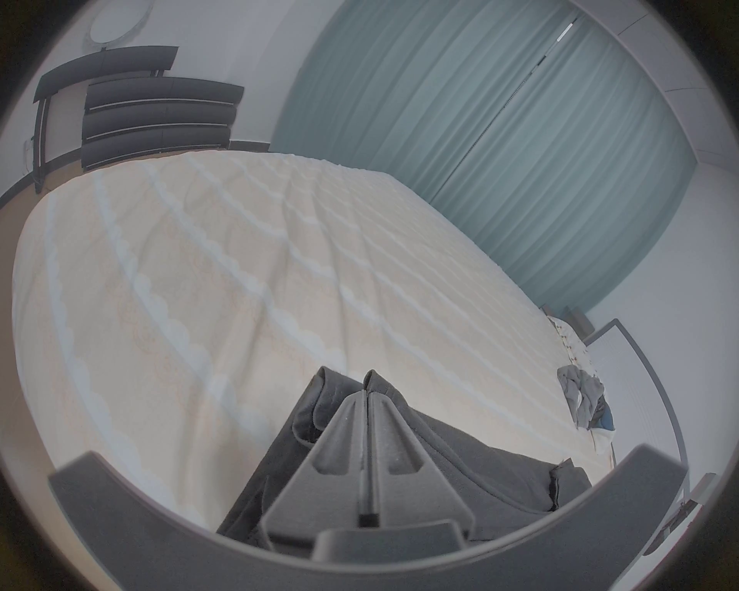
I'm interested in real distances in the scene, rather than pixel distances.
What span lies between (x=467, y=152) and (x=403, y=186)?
55.1cm

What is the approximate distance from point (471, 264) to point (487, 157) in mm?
982

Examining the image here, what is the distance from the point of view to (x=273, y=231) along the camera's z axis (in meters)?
0.224

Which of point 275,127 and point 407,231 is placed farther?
point 275,127

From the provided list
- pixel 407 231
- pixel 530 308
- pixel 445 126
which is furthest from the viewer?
pixel 445 126

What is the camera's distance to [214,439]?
0.270 feet

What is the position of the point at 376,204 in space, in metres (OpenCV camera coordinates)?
(0.021, -0.248, 0.515)

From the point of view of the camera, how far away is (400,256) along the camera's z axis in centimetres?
36.4

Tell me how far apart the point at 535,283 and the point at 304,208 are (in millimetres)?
1801

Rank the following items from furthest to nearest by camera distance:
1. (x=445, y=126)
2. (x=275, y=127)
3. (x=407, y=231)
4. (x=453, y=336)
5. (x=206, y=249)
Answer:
(x=275, y=127), (x=445, y=126), (x=407, y=231), (x=453, y=336), (x=206, y=249)

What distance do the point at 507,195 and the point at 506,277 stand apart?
2.077 ft

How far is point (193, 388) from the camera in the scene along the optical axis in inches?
3.64

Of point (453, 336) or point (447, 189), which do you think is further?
point (447, 189)

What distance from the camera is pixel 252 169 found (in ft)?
0.975

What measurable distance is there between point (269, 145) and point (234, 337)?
7.874ft

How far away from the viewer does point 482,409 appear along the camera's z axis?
220 millimetres

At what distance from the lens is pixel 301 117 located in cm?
137.2

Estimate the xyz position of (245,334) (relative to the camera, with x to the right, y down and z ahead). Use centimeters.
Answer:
(-9.2, 2.9, 13.4)

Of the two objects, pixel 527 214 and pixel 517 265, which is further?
pixel 517 265

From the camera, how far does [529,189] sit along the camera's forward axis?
1028 mm

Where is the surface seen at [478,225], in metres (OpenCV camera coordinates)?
(0.787, -0.503, 1.274)

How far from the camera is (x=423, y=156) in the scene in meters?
1.169

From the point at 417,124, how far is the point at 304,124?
3.401 feet
